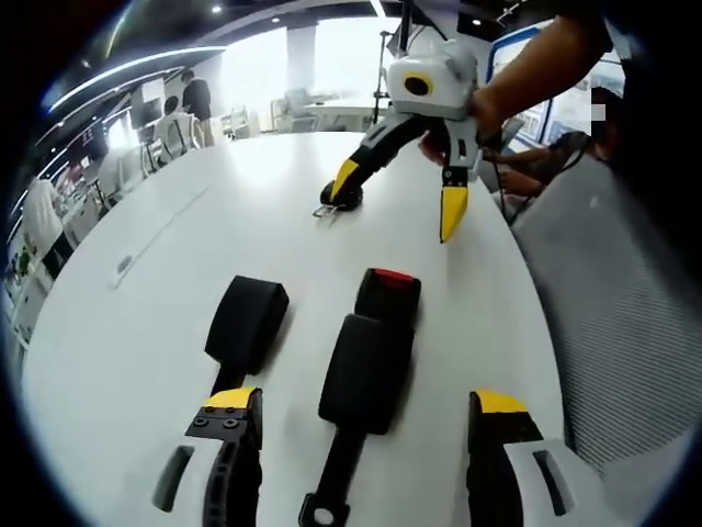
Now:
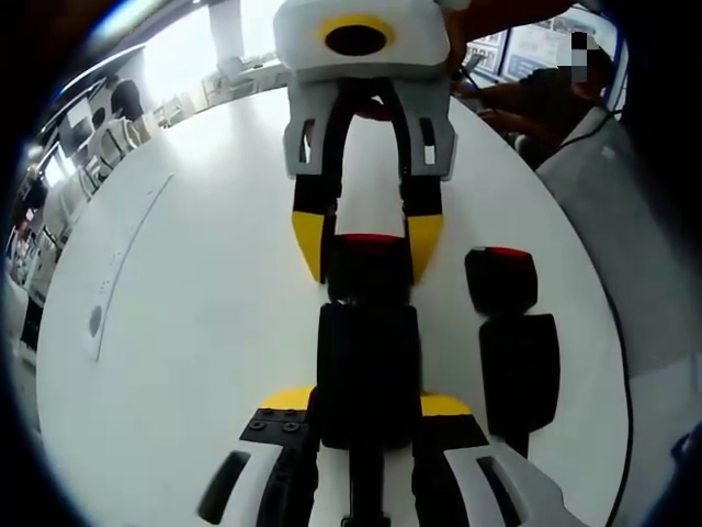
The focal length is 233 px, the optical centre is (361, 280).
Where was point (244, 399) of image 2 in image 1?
[191, 317]
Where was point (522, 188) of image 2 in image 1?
[487, 231]
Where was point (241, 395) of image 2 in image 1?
[191, 314]
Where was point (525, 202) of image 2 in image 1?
[482, 242]
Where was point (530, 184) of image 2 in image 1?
[499, 230]
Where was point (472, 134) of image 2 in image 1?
hidden
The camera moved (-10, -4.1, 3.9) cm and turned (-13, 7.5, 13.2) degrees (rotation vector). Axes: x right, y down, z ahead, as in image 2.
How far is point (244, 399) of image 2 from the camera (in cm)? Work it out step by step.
In image 1: (191, 317)
Lens distortion: too large to triangulate
Estimated depth: about 12.3 cm
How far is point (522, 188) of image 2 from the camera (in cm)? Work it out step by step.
In image 1: (487, 231)
Lens distortion: too large to triangulate
Estimated depth: about 22.9 cm
